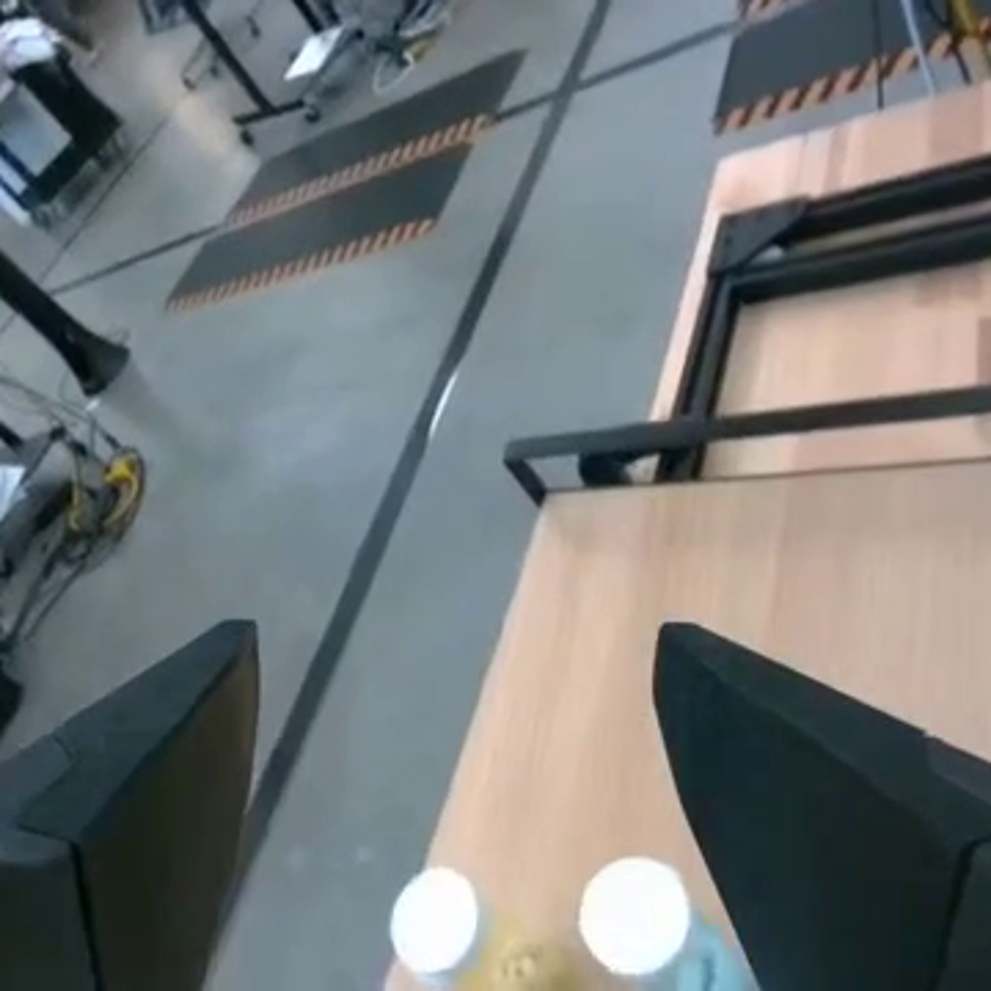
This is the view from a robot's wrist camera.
<question>If this photo were flipped top-to-bottom, on which side of centre would the white bottle at (651, 937) be: right or left?</question>
<answer>Right</answer>
<question>Would turning the camera right reduce the error in centring the white bottle at (651, 937)?</question>
<answer>Yes</answer>
